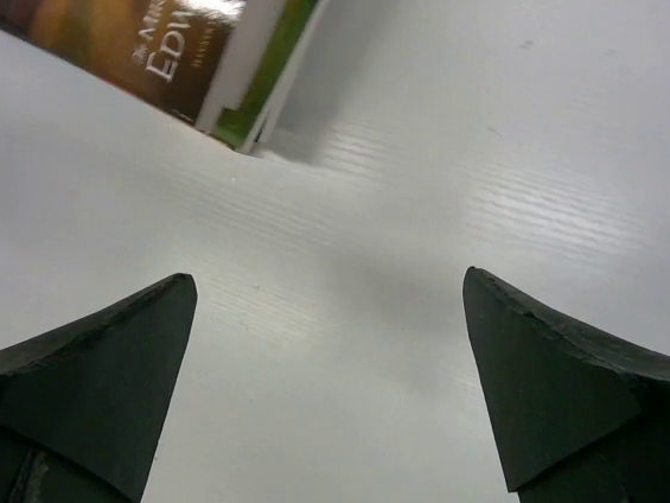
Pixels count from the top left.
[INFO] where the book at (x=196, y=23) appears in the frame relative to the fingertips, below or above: above
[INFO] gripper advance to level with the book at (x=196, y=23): 76 mm
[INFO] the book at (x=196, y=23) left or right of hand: left
